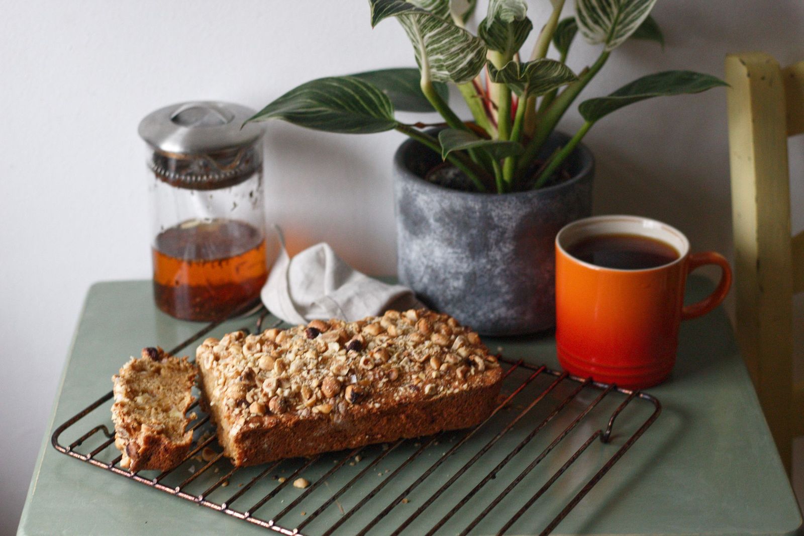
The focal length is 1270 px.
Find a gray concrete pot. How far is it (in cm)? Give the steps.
Pixel: (486, 242)
Opposite edges: (397, 231), (553, 250)
Size in pixels = √((553 - 397)² + (250 - 231)²) = 157 px
Real size ≈ 11.2 cm
Distance from the camera = focal length × real size / size in pixels = 1270 × 11.2 / 157 = 90.6 cm
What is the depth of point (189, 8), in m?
0.95
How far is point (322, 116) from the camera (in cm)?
85.3
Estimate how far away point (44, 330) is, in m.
1.08
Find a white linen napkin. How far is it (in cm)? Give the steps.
Pixel: (327, 288)
Opposite edges: (268, 280), (424, 306)
Size in pixels = √((424 - 268)² + (306 - 280)²) = 158 px
Real size ≈ 12.0 cm
Distance from the camera = focal length × real size / size in pixels = 1270 × 12.0 / 158 = 96.5 cm
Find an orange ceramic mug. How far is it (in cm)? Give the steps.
Pixel: (625, 304)
Opposite edges: (581, 375), (671, 227)
Size in pixels = √((671 - 581)² + (375 - 227)²) = 173 px
Real size ≈ 11.8 cm
Distance from the camera = focal length × real size / size in pixels = 1270 × 11.8 / 173 = 86.6 cm
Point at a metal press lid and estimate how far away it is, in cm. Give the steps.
Pixel: (199, 126)
Opposite edges: (138, 129), (259, 124)
Size in pixels = √((259 - 138)² + (129 - 124)²) = 121 px
Real size ≈ 8.7 cm
Distance from the camera = focal length × real size / size in pixels = 1270 × 8.7 / 121 = 91.3 cm
